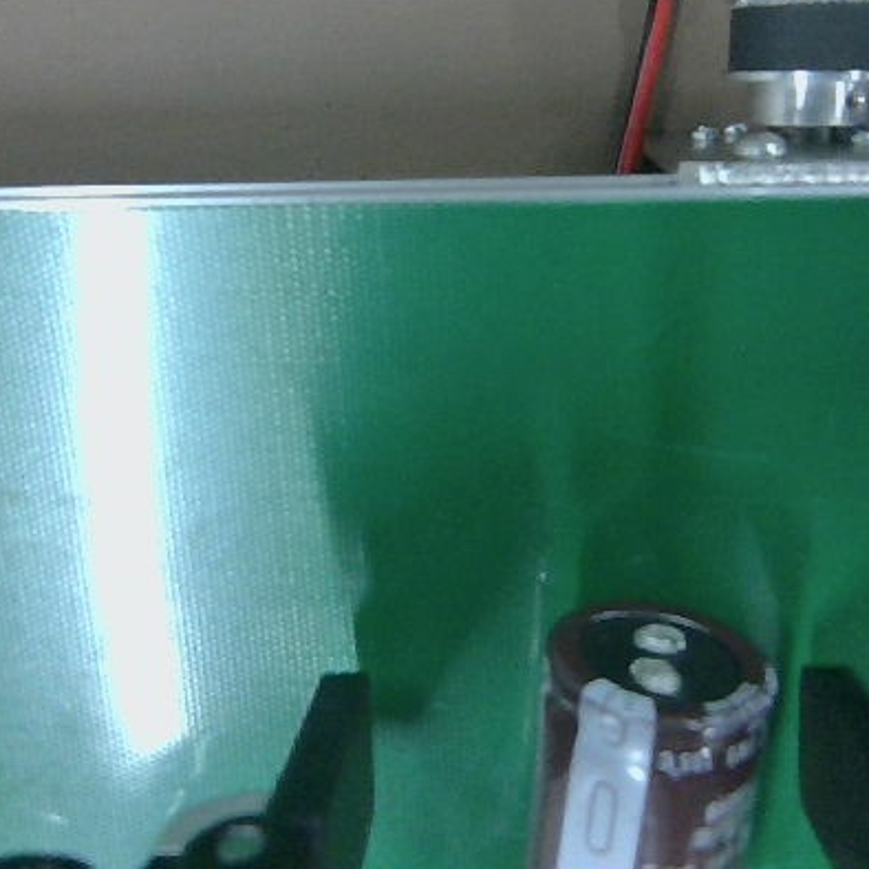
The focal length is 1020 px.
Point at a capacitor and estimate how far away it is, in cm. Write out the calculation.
Position in the image: (660, 698)
Edges: (543, 733), (761, 748)
Size in pixels = sqrt((761 - 543)^2 + (748 - 733)^2) = 219 px
Real size ≈ 2.7 cm
Depth = focal length * real size / size in pixels = 1020 * 2.7 / 219 = 12.6 cm
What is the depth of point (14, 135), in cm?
20.0
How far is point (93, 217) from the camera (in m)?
0.136
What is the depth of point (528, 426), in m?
0.142
